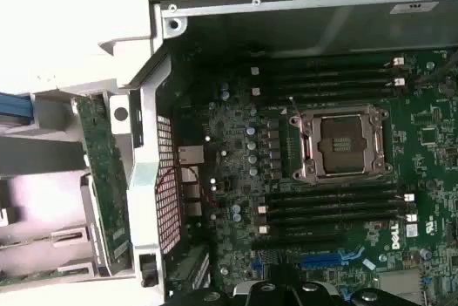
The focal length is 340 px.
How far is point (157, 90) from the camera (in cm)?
22.1
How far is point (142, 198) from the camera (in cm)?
20.3
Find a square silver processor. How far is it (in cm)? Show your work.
Location: (340, 139)
Endpoints: (301, 146), (382, 141)
Size in the image = √((382 − 301)² + (146 − 141)²) = 81 px
Actual size ≈ 8.3 cm
Depth = focal length × actual size / size in the image = 340 × 8.3 / 81 = 34.8 cm
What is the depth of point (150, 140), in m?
0.219
